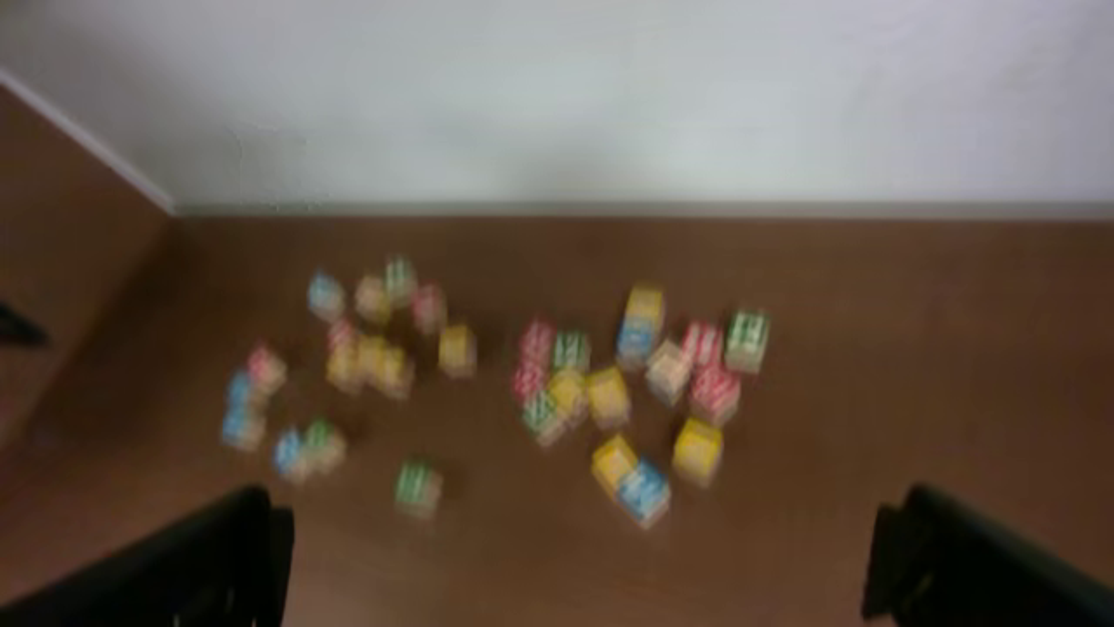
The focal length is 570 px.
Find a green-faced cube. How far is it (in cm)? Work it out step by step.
Location: (749, 330)
Opposite edges: (742, 369), (751, 312)
Apparent size = sqrt((751 - 742)^2 + (369 - 312)^2) = 58 px
Real size ≈ 5.4 cm
Depth = focal length * real size / apparent size = 570 * 5.4 / 58 = 53.1 cm
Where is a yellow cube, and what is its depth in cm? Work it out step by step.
Location: (613, 458)
Opposite edges: (599, 479), (629, 450)
Apparent size = sqrt((629 - 599)^2 + (479 - 450)^2) = 42 px
Real size ≈ 3.5 cm
Depth = focal length * real size / apparent size = 570 * 3.5 / 42 = 47.5 cm
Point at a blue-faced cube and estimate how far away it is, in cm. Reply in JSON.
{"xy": [644, 488], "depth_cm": 45.6}
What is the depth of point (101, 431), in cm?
74.9
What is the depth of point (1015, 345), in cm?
45.6
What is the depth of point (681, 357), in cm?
50.8
